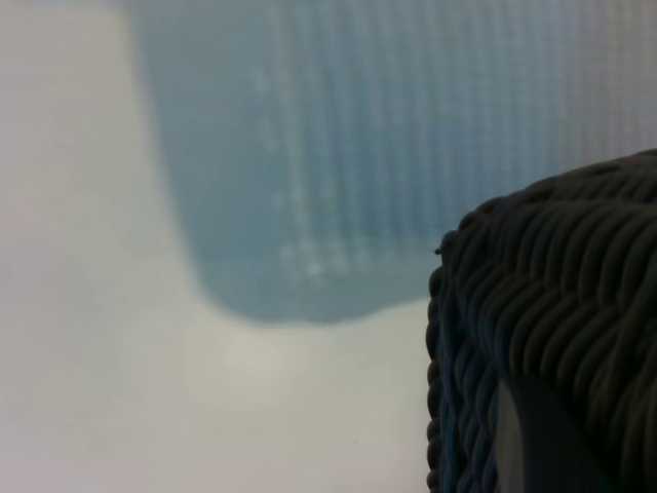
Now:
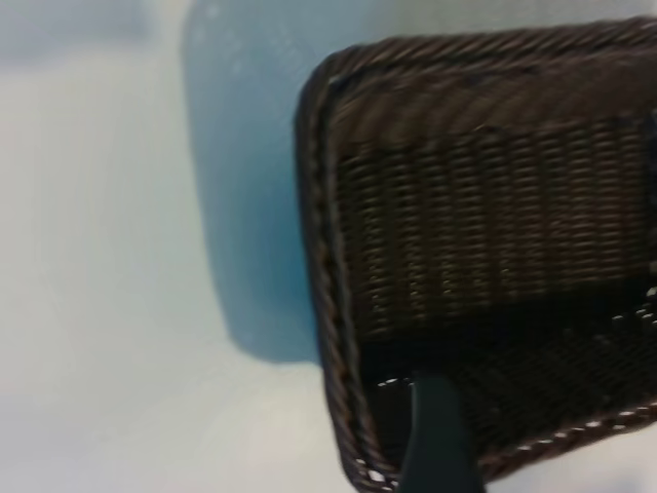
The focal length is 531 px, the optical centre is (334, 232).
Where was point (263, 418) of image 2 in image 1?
[298, 366]
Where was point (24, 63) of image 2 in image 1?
out of view
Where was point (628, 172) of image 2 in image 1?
out of view
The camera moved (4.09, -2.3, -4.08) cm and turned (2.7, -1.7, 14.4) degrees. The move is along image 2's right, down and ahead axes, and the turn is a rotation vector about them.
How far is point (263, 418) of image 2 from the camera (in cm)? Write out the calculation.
In image 1: (298, 366)
Lens distortion: small
Corrected for the turn = (298, 366) rotated by (-2.7, 1.7, -14.4) degrees = (351, 395)
Parallax in x = 351 - 263 = 88 px
Pixels from centre = 351 - 334 = 17 px
Depth = (focal length * move right - pixels from centre * move ahead) / parallax = (531 * 4.09 - 17 * (-4.08)) / 88 = (2171.79 - (-69.36)) / 88 = 2241.15 / 88 = 25.5 cm
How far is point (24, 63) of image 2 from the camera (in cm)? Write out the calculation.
In image 1: out of view, so can't triangulate
Depth by eye: about 20.1 cm
